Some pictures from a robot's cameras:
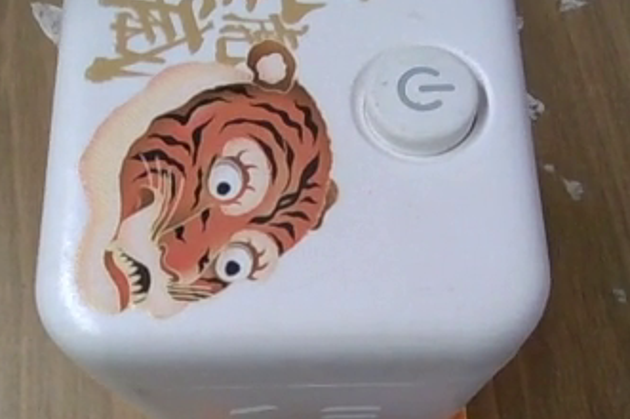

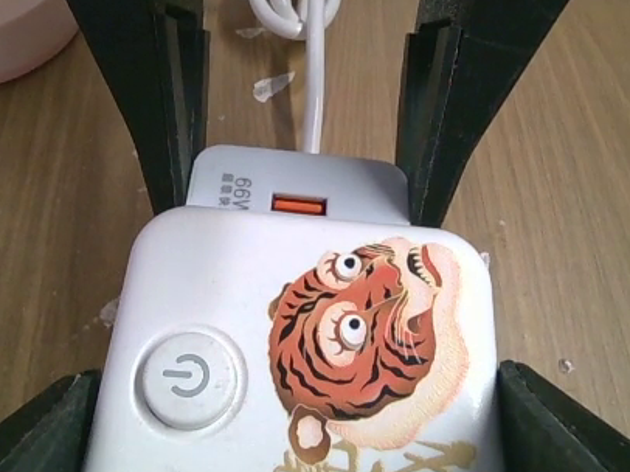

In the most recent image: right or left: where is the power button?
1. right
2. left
2
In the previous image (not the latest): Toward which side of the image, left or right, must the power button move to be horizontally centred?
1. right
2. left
2
